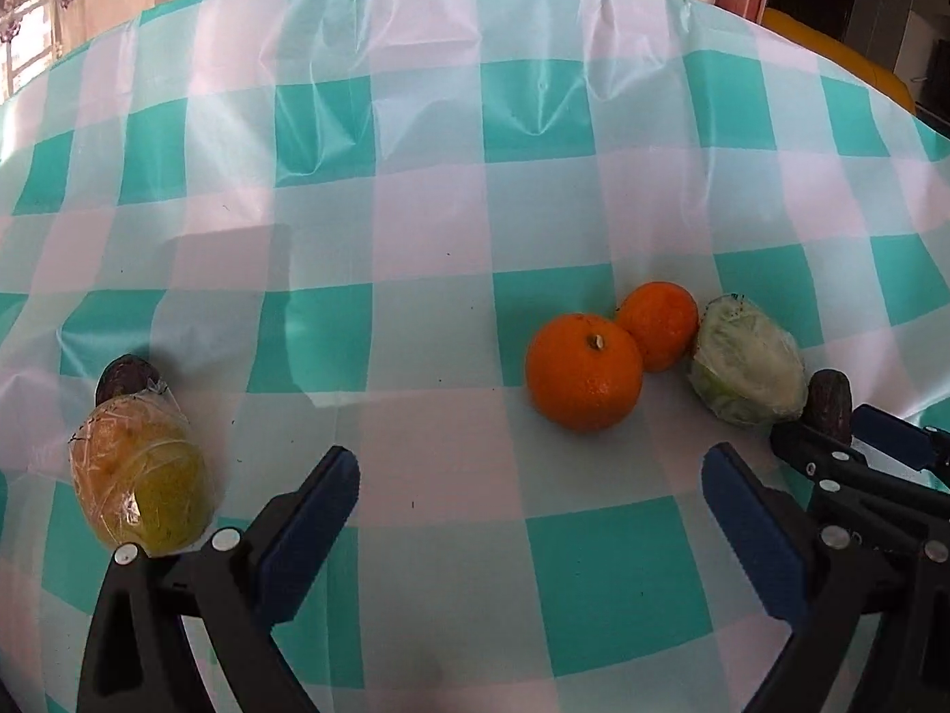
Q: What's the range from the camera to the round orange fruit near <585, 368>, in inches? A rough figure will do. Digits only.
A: 6
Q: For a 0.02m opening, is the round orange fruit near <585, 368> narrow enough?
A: No.
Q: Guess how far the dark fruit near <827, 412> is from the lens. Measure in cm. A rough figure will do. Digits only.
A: 15
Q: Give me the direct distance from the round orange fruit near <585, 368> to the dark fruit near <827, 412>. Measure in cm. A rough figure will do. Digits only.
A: 11
